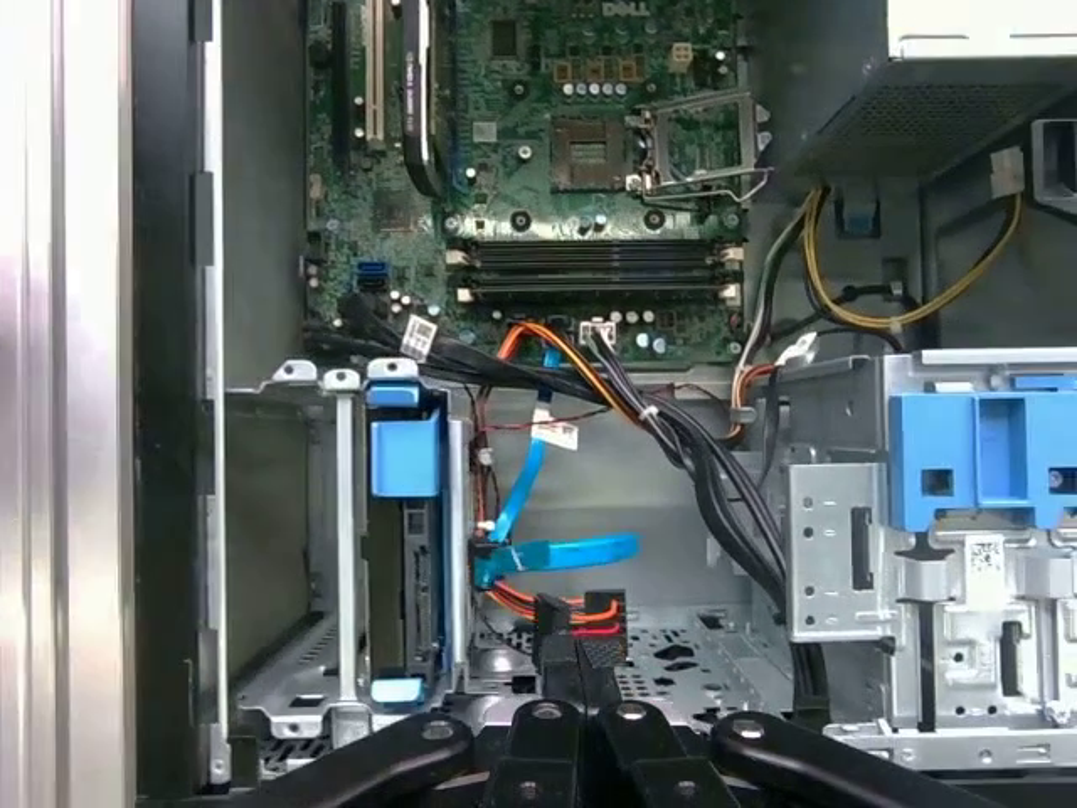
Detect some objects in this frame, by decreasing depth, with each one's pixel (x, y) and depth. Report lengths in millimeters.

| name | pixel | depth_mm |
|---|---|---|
| green motherboard | [477, 167] | 373 |
| black RAM slot | [342, 103] | 369 |
| black RAM slot | [684, 268] | 364 |
| yellow cable | [810, 238] | 349 |

